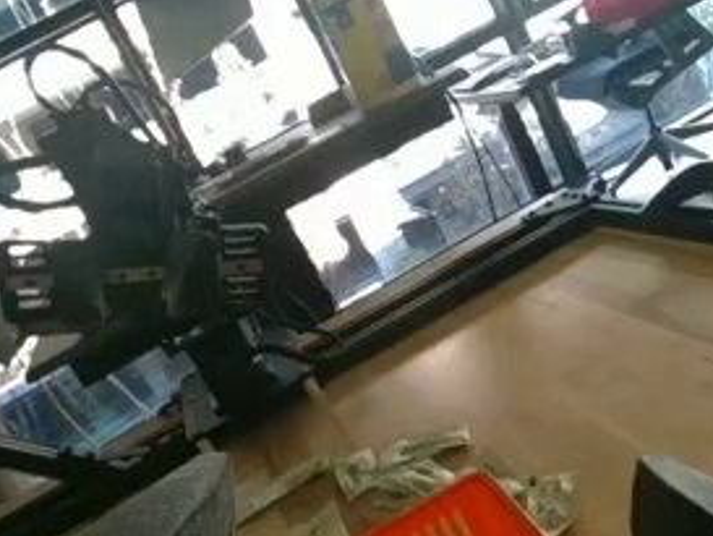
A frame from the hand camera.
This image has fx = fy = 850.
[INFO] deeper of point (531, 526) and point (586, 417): point (586, 417)
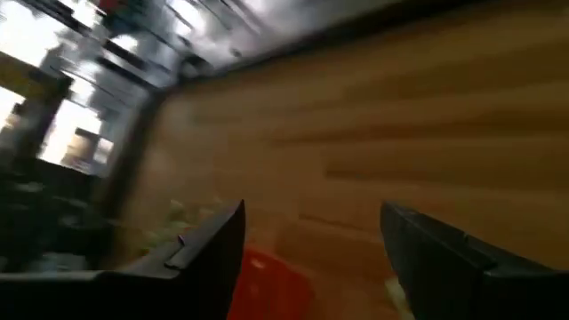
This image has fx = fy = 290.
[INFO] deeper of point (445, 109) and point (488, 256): point (445, 109)
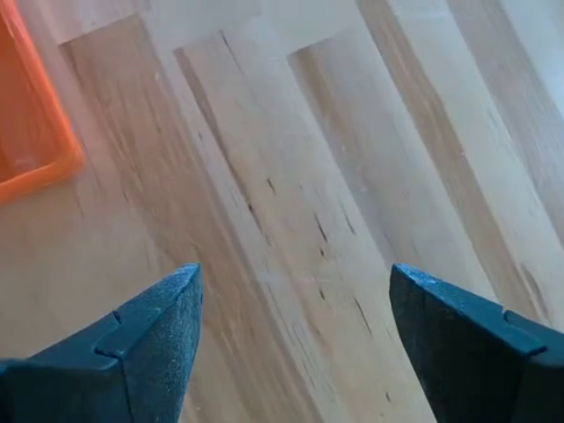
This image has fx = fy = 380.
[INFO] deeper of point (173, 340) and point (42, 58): point (42, 58)
